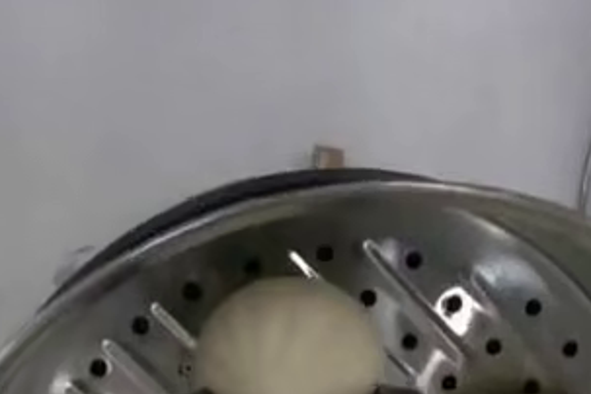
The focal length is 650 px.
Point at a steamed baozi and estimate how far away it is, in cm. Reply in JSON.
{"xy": [285, 344], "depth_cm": 22.7}
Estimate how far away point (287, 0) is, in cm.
37.6
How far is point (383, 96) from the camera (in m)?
0.393
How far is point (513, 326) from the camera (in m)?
0.257
